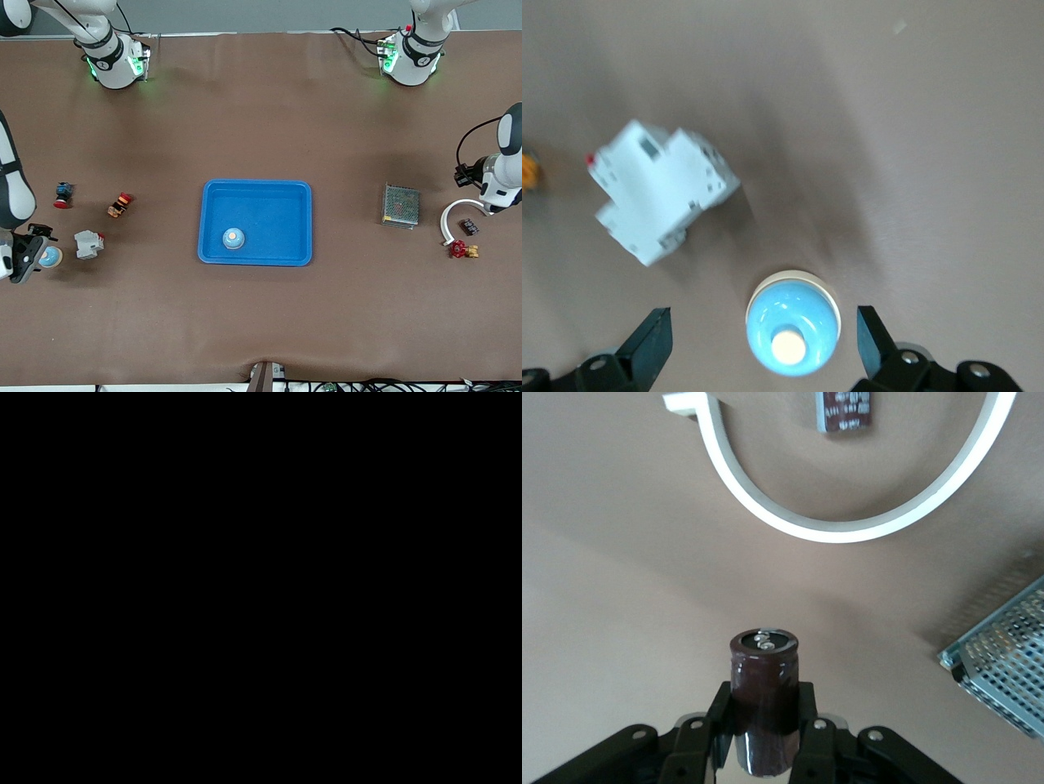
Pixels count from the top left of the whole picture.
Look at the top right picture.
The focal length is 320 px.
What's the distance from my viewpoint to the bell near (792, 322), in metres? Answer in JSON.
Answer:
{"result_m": 0.19}
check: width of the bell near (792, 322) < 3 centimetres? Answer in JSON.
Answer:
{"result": false}
